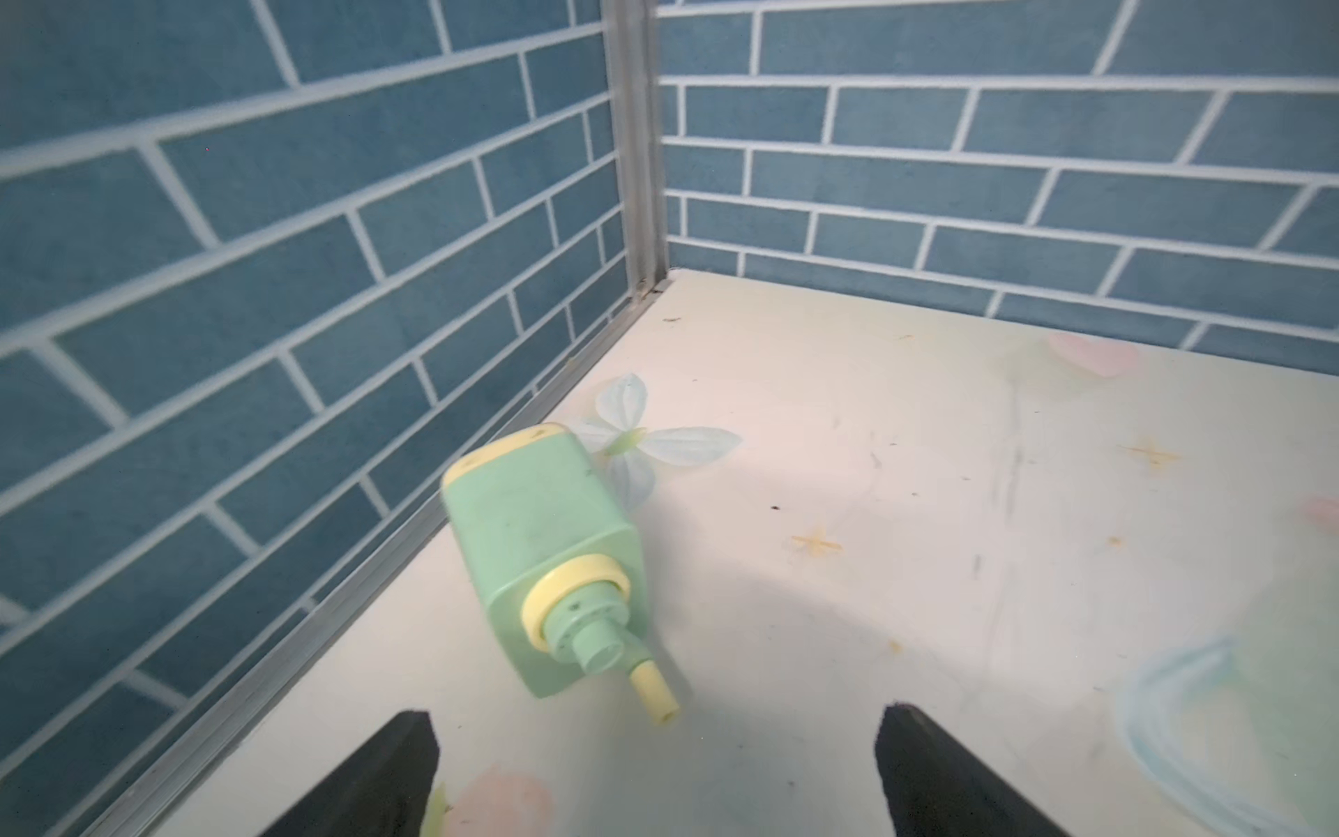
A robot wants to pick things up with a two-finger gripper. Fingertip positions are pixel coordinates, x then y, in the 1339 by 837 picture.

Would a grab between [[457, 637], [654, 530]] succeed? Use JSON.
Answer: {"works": true}

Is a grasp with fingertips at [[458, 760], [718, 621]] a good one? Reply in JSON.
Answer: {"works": false, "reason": "slips"}

